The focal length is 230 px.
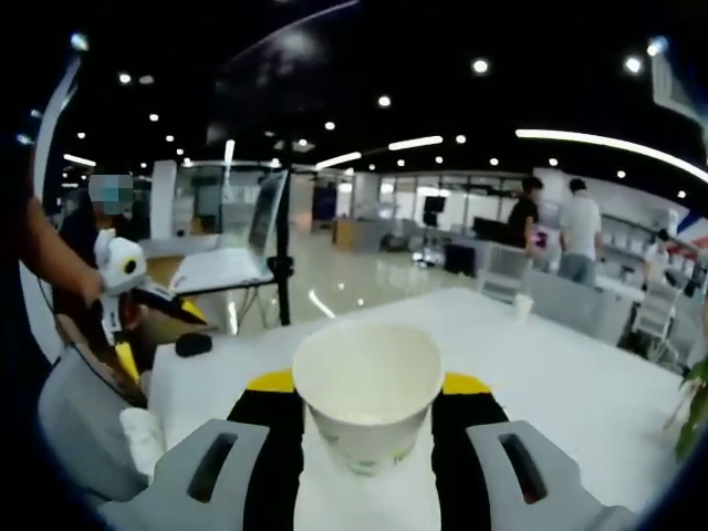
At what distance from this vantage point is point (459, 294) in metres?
0.986

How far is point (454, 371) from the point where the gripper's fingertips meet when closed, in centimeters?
42.6

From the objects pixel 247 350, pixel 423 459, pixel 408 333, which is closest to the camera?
pixel 408 333

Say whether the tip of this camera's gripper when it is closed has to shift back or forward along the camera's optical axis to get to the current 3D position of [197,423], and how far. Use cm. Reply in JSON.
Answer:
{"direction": "forward", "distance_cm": 11.5}

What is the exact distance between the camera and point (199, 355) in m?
0.408

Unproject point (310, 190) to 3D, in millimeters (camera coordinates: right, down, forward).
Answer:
(-1353, -1928, 5429)

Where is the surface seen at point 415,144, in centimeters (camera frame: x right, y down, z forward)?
(100.2, -251.7, 417.7)

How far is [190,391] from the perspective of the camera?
30.3cm

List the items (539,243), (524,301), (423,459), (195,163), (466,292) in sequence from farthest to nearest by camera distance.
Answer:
1. (195,163)
2. (539,243)
3. (466,292)
4. (524,301)
5. (423,459)

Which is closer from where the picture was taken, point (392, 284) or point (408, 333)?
point (408, 333)

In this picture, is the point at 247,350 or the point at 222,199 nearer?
the point at 247,350

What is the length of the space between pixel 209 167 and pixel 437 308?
20.449 feet

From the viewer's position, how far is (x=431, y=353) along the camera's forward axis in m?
0.093

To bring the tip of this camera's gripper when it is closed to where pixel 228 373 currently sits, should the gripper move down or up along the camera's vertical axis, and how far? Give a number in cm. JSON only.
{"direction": "down", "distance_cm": 15.5}

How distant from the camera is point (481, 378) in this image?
17.14 inches

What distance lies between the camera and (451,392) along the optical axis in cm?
8.5

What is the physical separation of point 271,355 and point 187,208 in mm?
6288

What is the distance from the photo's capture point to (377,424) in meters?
0.066

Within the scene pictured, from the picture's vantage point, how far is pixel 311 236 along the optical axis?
5831 millimetres

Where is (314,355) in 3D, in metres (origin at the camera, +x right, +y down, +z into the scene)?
(-0.022, 0.037, 0.094)

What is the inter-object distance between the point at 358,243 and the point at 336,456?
523.5 centimetres

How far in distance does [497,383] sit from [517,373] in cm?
7.9

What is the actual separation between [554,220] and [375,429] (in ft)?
10.207

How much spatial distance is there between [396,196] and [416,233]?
3.357ft

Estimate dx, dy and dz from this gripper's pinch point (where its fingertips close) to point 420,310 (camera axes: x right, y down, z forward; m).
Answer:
(0.180, 0.086, 0.661)

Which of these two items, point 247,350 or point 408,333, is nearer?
point 408,333

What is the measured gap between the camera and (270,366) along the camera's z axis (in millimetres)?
433
